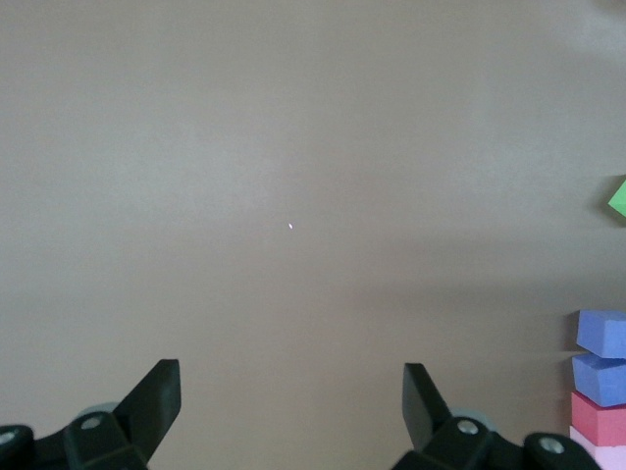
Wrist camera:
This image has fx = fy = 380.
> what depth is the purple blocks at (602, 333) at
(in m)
I'd estimate 0.574m.
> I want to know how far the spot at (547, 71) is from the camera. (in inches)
The spot at (547, 71) sits about 23.5in away.
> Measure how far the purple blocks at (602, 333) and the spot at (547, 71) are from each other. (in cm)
Roughly 41.7cm in a straight line.
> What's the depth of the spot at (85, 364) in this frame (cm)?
Somewhere near 64.5cm.
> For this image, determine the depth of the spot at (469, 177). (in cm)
Estimated at 61.1cm.
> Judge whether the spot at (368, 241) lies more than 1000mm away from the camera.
no
